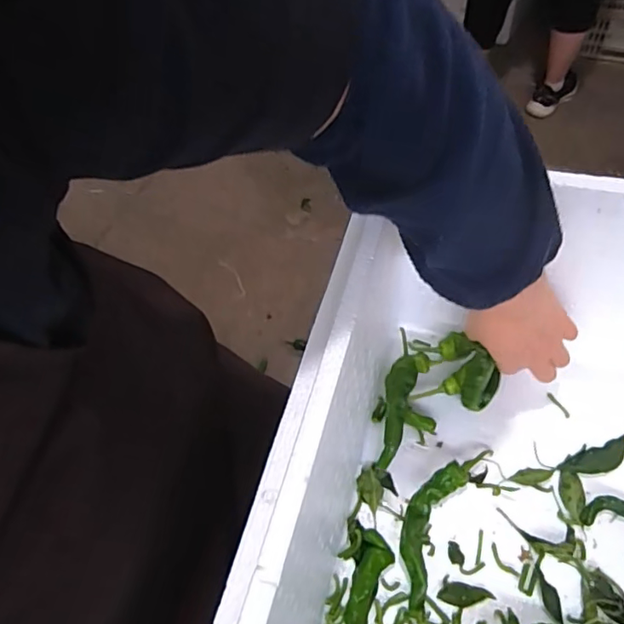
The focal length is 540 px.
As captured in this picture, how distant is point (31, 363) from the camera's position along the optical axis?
0.219m

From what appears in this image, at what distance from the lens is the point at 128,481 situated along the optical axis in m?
0.327

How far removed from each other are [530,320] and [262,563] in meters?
0.297

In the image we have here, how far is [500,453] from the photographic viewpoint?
533 millimetres

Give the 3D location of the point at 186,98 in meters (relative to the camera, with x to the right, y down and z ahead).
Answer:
(-0.047, -0.081, 0.204)

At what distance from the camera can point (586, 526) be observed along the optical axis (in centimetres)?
48.5

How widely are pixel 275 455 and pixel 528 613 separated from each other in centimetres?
30.2

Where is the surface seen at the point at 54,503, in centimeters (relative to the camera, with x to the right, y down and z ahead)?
(-12.5, 9.3, 26.8)

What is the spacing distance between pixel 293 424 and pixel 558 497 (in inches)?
12.60

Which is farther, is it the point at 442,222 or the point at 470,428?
the point at 470,428

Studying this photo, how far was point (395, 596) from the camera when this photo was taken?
47.6 cm

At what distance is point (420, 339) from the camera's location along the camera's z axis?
619 mm

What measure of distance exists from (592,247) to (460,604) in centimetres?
33.2

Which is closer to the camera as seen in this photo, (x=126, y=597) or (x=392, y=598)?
(x=126, y=597)

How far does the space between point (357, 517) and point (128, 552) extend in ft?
0.801

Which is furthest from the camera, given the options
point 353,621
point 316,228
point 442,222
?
point 316,228

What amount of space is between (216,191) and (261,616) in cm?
133.7

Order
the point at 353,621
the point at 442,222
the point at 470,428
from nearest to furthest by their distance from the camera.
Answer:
the point at 442,222 < the point at 353,621 < the point at 470,428

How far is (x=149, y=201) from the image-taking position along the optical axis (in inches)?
58.94

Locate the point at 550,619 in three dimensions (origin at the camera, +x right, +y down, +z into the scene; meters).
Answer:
(0.204, 0.262, 0.451)

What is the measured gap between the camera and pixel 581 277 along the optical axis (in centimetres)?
49.1

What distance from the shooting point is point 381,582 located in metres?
0.483

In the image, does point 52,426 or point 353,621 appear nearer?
point 52,426
